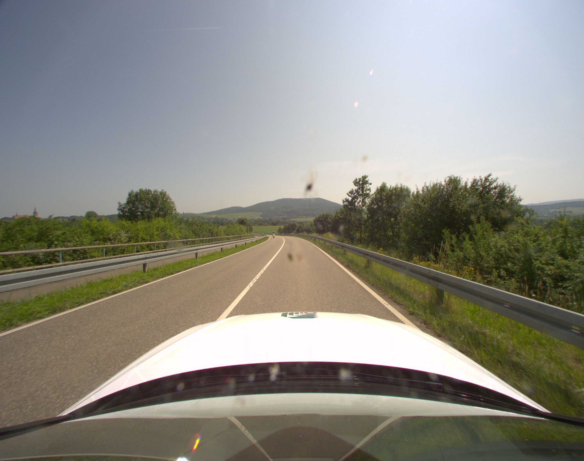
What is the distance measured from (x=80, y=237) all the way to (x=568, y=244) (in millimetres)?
18463

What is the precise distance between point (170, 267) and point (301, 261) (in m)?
5.44

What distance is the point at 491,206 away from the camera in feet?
28.2

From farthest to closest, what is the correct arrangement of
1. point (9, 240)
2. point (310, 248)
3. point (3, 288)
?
point (310, 248) → point (9, 240) → point (3, 288)

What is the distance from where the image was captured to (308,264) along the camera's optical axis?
942 cm

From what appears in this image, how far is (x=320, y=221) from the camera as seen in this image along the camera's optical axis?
47704 millimetres

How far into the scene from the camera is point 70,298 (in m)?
4.77

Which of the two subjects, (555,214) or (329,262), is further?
(329,262)

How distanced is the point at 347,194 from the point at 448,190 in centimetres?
1140

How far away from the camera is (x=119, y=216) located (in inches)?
725

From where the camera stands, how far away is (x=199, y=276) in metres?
7.45

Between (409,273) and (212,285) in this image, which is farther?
(212,285)

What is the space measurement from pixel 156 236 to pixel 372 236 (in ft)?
54.1

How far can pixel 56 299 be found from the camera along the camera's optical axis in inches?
175

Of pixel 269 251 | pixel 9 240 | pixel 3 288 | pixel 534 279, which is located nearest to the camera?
pixel 3 288

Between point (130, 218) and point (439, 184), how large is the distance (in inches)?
880

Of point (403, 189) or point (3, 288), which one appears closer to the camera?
point (3, 288)

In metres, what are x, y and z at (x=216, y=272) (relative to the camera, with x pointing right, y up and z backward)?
(-2.98, -1.59, -8.18)

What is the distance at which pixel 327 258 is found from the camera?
11386mm

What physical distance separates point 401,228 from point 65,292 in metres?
12.4

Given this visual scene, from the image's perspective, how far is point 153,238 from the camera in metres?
15.6

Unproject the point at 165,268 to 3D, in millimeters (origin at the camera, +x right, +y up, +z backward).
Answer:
(-4876, -1460, -8145)

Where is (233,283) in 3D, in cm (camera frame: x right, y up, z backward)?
(-178, -155, -626)
